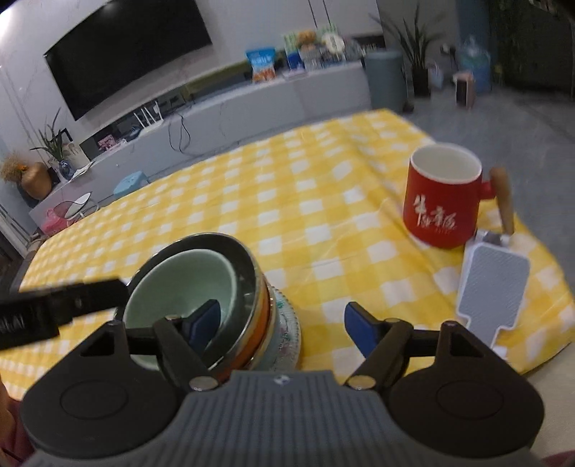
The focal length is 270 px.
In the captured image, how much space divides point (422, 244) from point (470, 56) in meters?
2.10

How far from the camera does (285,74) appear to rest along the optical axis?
5.058 ft

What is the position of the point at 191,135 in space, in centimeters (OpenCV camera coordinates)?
(-61.1, -70.4, 161.6)

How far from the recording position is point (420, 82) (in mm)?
1463

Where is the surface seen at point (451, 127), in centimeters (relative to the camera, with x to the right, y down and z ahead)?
(91.7, -62.6, 116.9)

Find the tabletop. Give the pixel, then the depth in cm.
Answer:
(287, 200), 40.9 cm

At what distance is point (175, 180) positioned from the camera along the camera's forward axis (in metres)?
0.59

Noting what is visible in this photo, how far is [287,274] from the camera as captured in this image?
31.3cm

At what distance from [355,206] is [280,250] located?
0.12 m

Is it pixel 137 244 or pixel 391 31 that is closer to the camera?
pixel 137 244

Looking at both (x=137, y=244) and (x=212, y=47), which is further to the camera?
(x=212, y=47)

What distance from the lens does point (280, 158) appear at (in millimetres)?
509

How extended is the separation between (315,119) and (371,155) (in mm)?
1362

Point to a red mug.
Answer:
(443,200)

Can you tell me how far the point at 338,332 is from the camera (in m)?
0.24

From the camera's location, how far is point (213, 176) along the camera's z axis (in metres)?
0.54

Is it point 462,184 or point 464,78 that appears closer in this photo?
point 462,184

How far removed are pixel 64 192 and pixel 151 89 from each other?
1161mm

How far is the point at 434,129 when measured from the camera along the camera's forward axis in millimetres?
1199
